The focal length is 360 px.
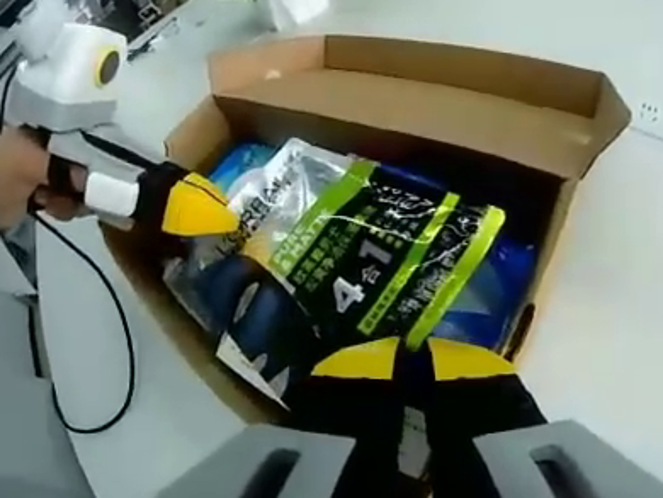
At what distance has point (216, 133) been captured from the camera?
30.4 centimetres

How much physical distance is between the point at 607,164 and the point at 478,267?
16.9 cm

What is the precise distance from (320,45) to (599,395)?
0.410 metres

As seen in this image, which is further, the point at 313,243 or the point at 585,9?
the point at 585,9

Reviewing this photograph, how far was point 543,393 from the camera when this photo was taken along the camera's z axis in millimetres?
162

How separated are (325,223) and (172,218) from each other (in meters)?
0.093

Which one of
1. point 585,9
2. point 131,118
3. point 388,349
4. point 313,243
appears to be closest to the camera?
point 388,349

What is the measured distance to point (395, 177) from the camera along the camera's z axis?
0.571ft

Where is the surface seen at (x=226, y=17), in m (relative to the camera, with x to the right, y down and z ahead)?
(-0.309, -0.577, 0.774)

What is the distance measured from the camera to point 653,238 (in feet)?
0.546

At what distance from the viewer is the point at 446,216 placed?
0.150 metres

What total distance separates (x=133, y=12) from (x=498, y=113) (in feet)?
10.486

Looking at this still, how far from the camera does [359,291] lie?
152 millimetres

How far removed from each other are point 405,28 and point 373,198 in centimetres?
37.1

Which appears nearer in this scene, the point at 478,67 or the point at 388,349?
the point at 388,349

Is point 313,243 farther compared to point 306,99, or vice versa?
point 306,99

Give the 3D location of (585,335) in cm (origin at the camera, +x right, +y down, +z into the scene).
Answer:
(14.0, 5.7, 16.5)

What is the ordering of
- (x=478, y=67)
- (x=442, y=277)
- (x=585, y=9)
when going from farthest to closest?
(x=585, y=9) → (x=478, y=67) → (x=442, y=277)

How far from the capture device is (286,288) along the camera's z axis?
0.171m

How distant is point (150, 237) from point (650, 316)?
0.377 meters

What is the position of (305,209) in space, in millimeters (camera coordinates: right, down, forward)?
(-14, -20, 191)

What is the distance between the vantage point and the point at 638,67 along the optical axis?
234 mm

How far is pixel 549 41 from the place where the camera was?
299 mm
